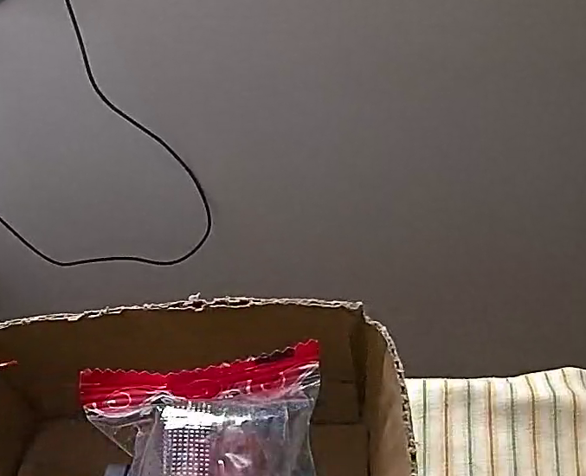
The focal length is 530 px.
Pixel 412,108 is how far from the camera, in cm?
about 45.8 centimetres

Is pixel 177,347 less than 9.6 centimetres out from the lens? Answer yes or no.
no

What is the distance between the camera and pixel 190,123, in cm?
about 48.6 centimetres

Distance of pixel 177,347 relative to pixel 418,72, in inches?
about 13.5 inches

